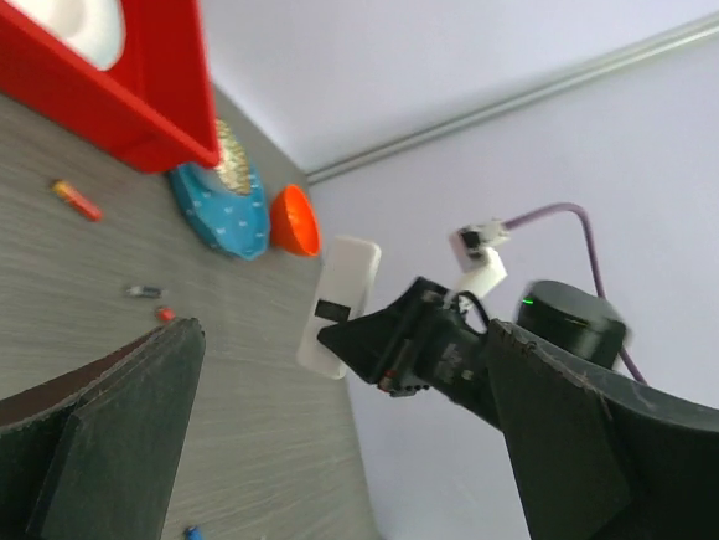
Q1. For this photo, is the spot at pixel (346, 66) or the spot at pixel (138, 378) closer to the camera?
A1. The spot at pixel (138, 378).

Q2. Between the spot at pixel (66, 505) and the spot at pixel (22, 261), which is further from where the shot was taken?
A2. The spot at pixel (22, 261).

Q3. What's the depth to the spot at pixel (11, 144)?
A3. 13.5 in.

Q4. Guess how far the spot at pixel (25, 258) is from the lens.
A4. 12.8 in.

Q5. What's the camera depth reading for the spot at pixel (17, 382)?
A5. 11.6 in.

